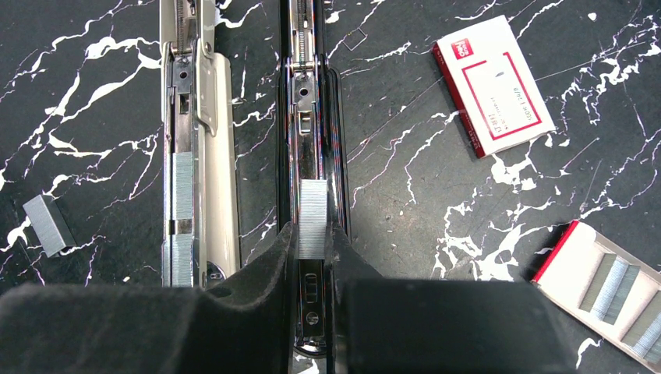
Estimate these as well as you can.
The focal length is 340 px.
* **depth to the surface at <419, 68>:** 0.193 m
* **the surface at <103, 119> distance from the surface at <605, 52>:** 0.294 m
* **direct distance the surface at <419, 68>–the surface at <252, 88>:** 0.097 m
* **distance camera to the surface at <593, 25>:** 0.188 m
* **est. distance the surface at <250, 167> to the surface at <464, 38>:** 0.137 m
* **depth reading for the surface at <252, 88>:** 0.199 m
